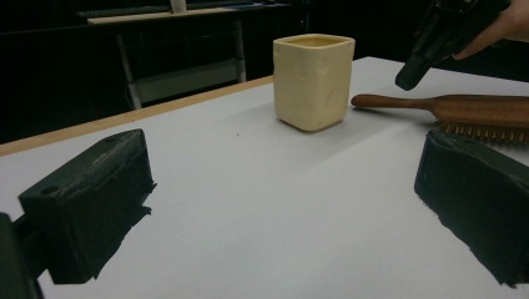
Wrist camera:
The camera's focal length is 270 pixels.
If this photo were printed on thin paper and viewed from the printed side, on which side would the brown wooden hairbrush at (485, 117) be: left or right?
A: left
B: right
B: right

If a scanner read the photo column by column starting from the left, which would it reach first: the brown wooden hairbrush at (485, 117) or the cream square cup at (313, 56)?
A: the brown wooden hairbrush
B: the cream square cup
B: the cream square cup

